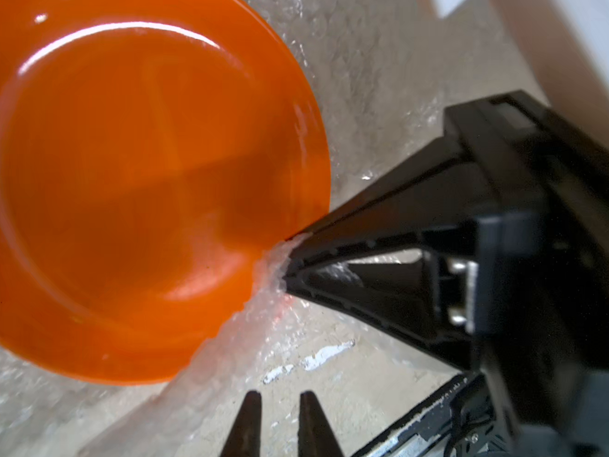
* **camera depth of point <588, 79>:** 7.0 cm
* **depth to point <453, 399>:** 30.3 cm
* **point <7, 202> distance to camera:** 10.5 cm
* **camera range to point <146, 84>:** 12.5 cm
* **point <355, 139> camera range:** 19.4 cm
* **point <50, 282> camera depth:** 11.7 cm
